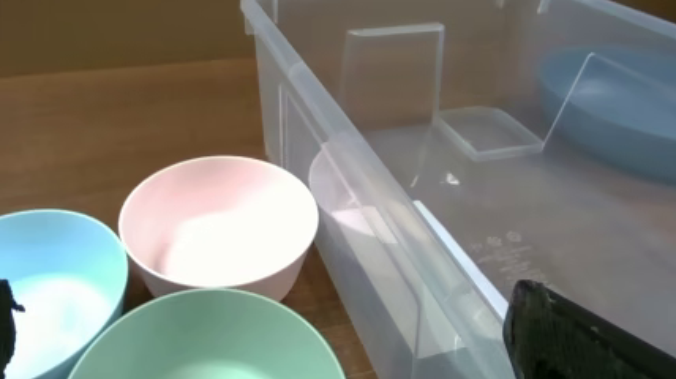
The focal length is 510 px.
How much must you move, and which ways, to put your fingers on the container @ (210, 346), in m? left by 0.027 m, then down by 0.144 m, then forward by 0.113 m
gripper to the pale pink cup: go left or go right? left
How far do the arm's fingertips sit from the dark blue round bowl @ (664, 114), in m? 0.381 m
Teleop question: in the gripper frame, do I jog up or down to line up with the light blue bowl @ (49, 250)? down
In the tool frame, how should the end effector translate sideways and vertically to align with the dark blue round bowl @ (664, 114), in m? right by 0.278 m, then down by 0.076 m
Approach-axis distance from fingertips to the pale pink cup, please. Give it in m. 0.222 m
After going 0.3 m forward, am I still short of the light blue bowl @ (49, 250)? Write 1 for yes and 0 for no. 0
